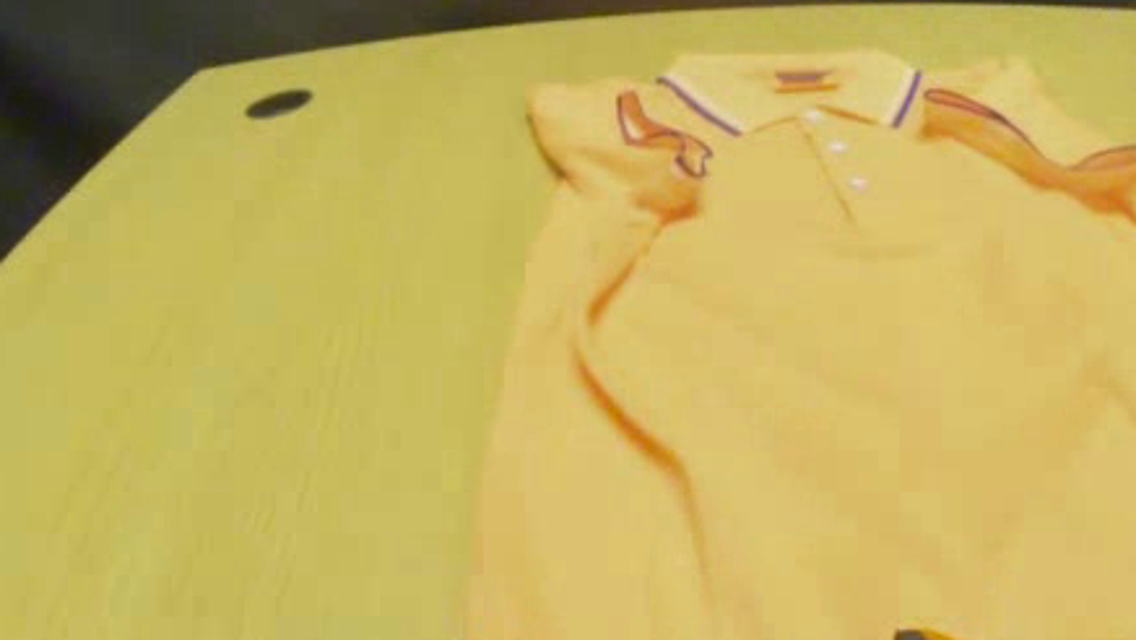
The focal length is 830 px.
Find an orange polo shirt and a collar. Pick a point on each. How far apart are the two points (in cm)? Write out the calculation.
Orange polo shirt: pixel (916, 396), depth ≈ 29.4 cm
Collar: pixel (859, 84), depth ≈ 55.5 cm
Difference in the image plane ≈ 20.9 cm
Depth difference = 55.5 − 29.4 = 26.1 cm
Straight-line distance = √(difference in the image plane² + depth difference²) = √(20.9² + 26.1²) = 33.4 cm
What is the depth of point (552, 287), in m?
0.36
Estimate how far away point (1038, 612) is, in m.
0.21
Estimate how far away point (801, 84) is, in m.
0.56
